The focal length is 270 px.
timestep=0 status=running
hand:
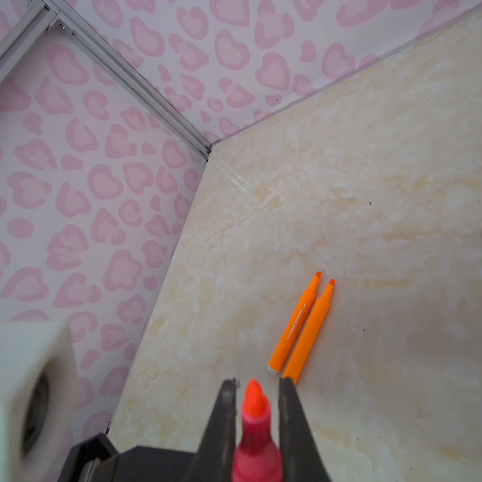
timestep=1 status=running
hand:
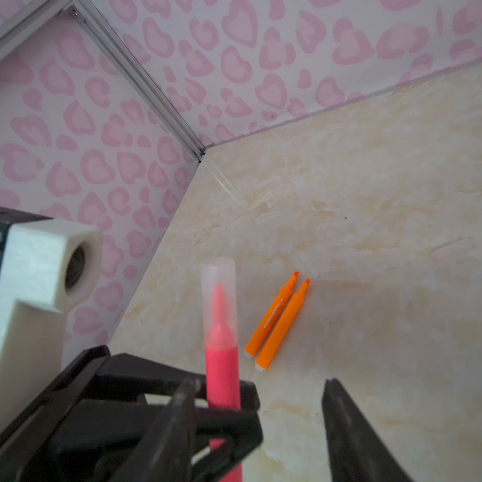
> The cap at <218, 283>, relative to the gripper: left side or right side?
left
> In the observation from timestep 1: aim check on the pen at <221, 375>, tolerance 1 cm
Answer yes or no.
No.
